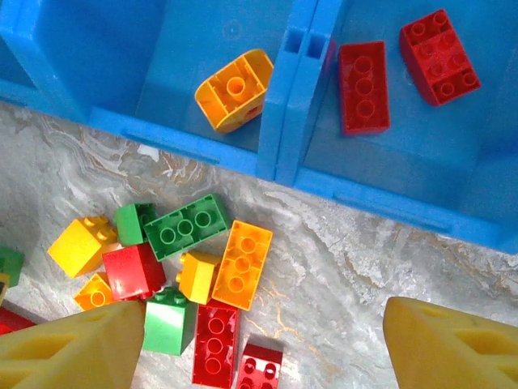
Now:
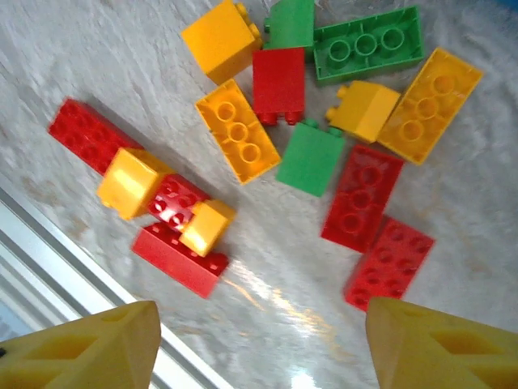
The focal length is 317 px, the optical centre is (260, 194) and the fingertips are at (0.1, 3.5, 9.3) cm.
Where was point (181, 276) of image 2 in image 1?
out of view
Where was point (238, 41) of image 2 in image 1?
[89, 250]
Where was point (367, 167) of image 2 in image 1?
[212, 319]
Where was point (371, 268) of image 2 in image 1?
out of view
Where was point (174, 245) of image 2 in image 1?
out of view
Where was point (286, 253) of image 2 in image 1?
out of view
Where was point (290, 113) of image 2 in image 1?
[142, 294]
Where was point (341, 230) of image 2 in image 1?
[207, 373]
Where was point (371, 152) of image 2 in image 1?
[211, 308]
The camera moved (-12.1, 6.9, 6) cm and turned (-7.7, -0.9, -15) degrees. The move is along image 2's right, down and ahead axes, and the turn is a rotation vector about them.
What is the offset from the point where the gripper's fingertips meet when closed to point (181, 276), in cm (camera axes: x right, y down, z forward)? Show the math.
Match in image 1: out of view, so can't triangulate
Depth by eye ~ 21.4 cm
Right of the camera = (x - centre x) * depth / focal length = (181 - 260) * 21.4 / 317 = -5.3 cm
Down from the camera = (y - centre y) * depth / focal length = (276 - 194) * 21.4 / 317 = 5.5 cm
Offset = (right, down, depth) - fingertips = (-5.3, 5.5, 21.4) - (0.1, 3.5, 9.3) = (-5.4, 2.0, 12.1) cm
Is that point where the fingertips would close? no
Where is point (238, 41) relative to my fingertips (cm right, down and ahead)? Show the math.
Match in image 1: (89, 250)
Lens distortion: small
Corrected for the turn = (89, 250) rotated by (7.7, 0.9, 15) degrees = (93, 162)
Parallax in x = 93 - 238 = -145 px
Pixels from centre = 93 - 260 = -167 px
Depth = (focal length * move right - pixels from centre * move ahead) / parallax = (317 * (-12.1) - (-167) * 6) / (-145) = (-3835.7 - (-1002)) / (-145) = -2833.7 / (-145) = 19.5 cm
Right of the camera ~ -1.3 cm
Down from the camera ~ -9.6 cm
Offset = (right, down, depth) - fingertips = (-1.3, -9.6, 19.5) - (0.1, 3.5, 9.3) = (-1.4, -13.1, 10.2) cm
Is that point where the fingertips would close? no
